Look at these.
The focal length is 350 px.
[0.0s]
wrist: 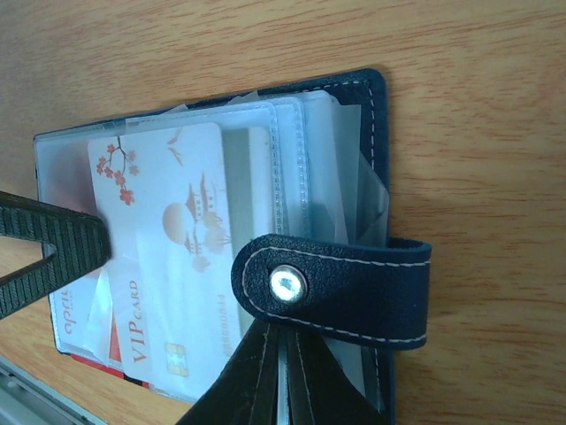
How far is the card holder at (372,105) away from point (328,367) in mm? 57 mm
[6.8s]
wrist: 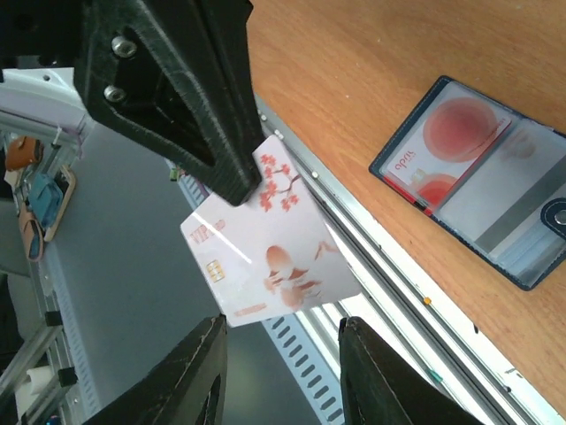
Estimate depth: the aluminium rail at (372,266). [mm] 322 mm
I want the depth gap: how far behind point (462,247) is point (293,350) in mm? 75 mm
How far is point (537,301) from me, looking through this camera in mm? 243 mm
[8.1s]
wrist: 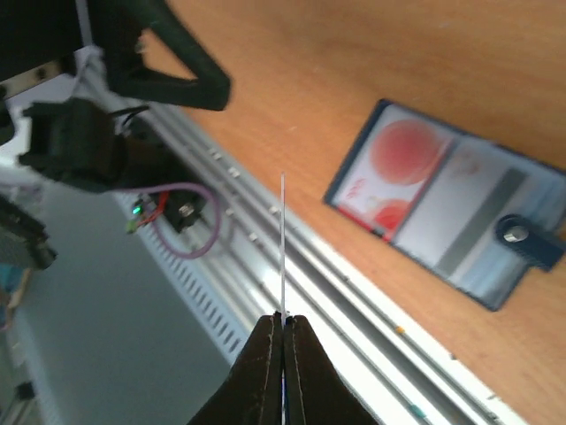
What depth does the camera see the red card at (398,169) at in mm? 275 mm
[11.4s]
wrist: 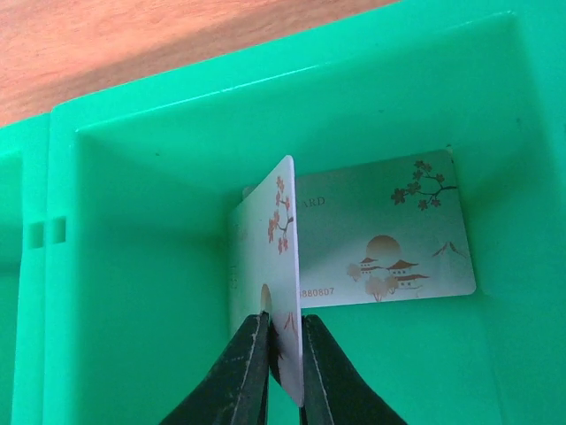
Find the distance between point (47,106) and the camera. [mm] 212 mm
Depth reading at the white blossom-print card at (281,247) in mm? 93 mm
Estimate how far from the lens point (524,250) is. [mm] 76 mm
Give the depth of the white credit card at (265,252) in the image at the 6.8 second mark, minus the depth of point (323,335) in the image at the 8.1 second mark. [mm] -185 mm
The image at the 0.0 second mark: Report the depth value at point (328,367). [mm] 65 mm
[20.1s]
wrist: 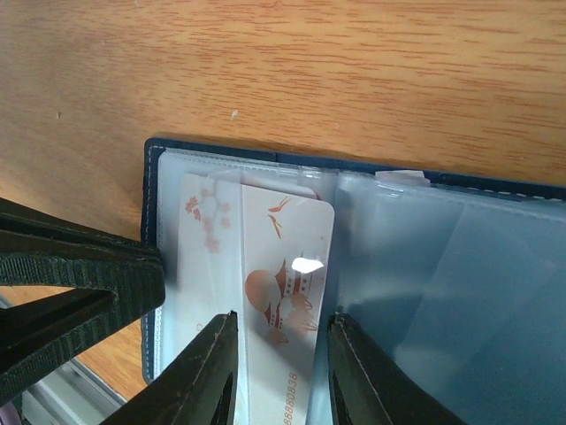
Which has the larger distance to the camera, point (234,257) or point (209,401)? point (234,257)
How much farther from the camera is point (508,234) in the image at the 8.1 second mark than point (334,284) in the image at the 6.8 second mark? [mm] 110 mm
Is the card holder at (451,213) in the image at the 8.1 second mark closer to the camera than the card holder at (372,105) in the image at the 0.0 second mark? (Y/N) N
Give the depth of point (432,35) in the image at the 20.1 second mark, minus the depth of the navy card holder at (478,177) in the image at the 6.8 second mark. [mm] -186 mm
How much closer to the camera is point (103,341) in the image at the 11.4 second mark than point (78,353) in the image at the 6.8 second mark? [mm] 501 mm
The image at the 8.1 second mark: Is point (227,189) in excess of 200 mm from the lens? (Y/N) Y
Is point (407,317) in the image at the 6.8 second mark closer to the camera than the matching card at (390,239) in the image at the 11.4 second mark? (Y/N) N
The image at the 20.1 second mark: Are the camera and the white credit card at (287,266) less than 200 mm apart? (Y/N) Y
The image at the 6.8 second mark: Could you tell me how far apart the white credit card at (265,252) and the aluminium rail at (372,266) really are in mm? 220 mm
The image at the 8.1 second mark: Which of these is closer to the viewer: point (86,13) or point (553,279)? point (86,13)
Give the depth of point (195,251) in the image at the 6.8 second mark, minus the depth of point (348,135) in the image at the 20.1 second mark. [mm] 69 mm
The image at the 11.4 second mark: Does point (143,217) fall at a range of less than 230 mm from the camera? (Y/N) Y
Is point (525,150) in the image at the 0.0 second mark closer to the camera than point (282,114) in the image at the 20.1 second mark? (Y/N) Y
